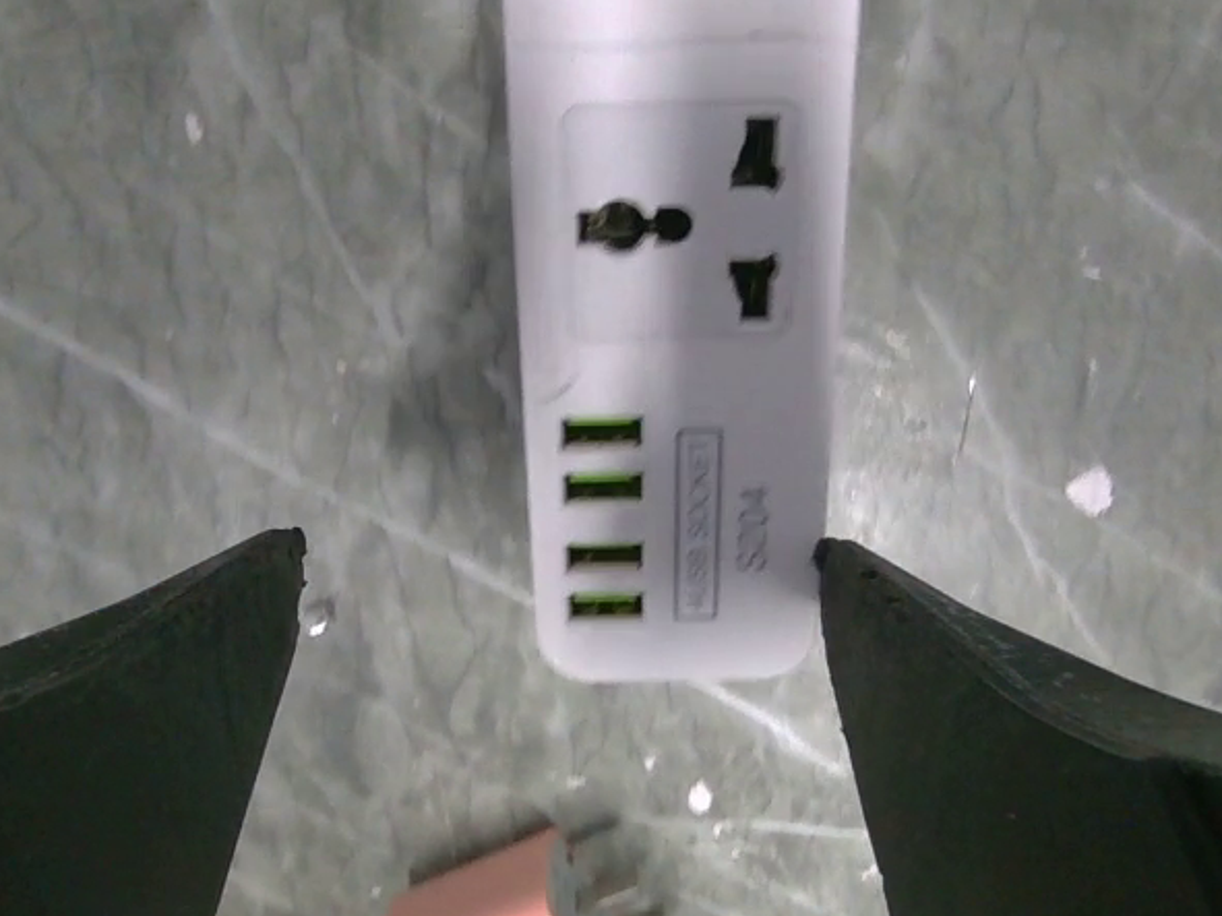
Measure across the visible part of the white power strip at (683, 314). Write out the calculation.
True size ≈ 4.7 cm
Edge pixels: (520, 314), (838, 314)
Size in the image = 838 - 520 = 318 px
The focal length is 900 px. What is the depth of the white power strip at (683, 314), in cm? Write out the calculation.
Distance from the camera = focal length * true size / size in the image = 900 * 4.7 / 318 = 13.3 cm
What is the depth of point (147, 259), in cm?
16.4
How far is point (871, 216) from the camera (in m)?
0.159
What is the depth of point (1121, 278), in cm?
16.2
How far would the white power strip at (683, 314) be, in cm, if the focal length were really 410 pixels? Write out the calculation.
Distance from the camera = focal length * true size / size in the image = 410 * 4.7 / 318 = 6.1 cm
